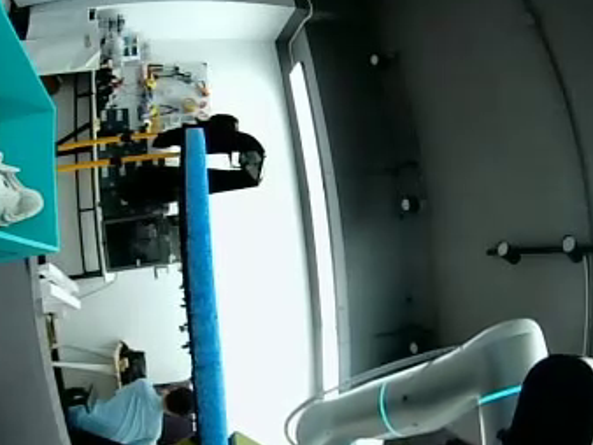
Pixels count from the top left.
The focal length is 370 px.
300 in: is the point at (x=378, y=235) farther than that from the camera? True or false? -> False
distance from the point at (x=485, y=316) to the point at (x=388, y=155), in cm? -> 174.0 cm
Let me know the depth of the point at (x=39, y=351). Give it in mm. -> 689 mm
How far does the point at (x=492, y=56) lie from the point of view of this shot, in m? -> 2.197 m
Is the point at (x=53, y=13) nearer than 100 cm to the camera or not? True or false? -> False
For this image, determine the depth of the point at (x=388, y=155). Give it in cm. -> 351.3 cm
